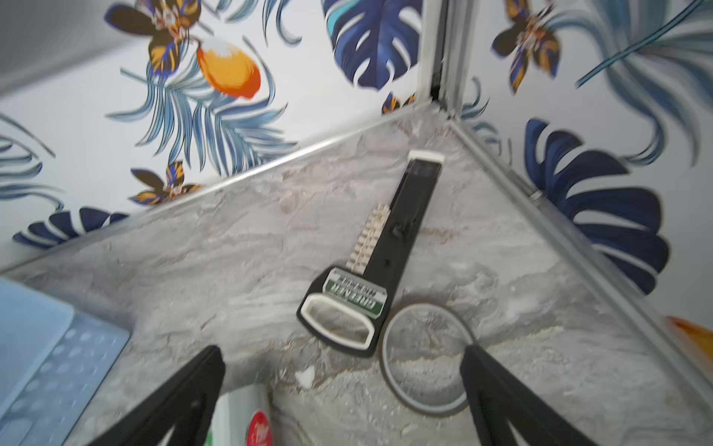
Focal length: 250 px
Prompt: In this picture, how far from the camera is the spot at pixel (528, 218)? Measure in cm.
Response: That's 30.2 cm.

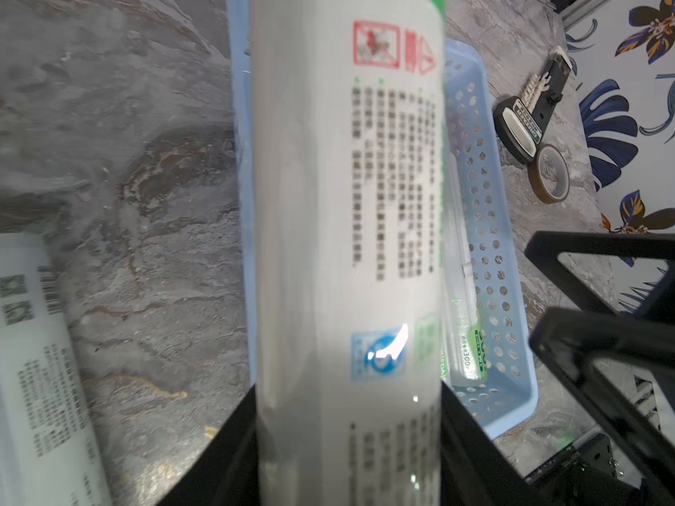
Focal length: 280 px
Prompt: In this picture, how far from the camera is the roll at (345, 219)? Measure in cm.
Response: That's 5.8 cm.

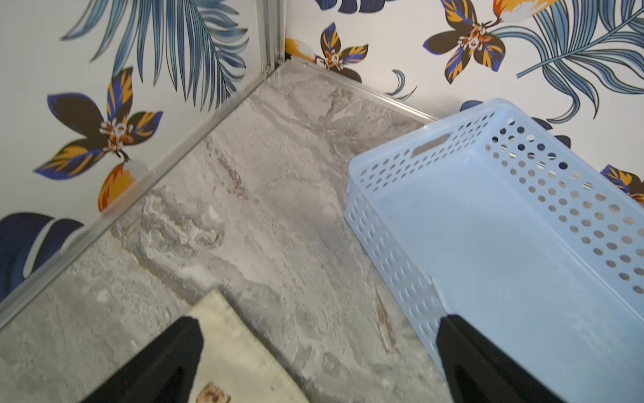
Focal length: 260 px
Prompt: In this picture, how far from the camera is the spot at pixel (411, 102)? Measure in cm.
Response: That's 46.9 cm.

